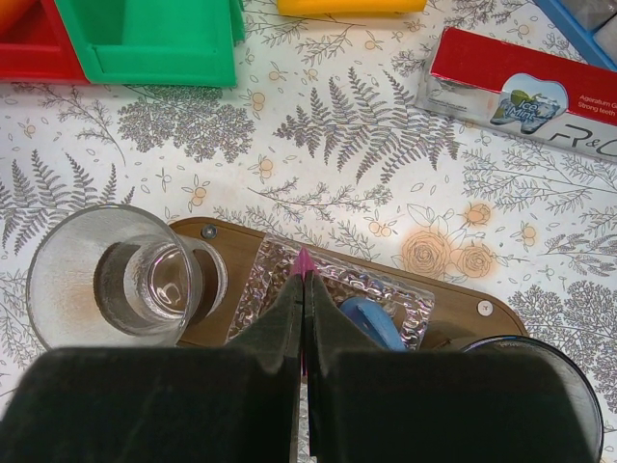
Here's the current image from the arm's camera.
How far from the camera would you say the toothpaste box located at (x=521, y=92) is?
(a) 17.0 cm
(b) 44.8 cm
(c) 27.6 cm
(c) 27.6 cm
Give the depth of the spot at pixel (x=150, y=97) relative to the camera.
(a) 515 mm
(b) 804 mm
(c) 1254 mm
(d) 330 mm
(d) 330 mm
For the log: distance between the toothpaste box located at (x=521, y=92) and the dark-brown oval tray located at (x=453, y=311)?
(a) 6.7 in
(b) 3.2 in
(a) 6.7 in
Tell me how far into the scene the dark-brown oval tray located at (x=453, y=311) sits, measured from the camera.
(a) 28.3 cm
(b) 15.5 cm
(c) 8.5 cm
(a) 28.3 cm
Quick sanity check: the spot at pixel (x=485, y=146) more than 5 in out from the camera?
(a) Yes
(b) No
(a) Yes
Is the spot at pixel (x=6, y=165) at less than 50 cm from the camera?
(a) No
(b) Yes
(b) Yes
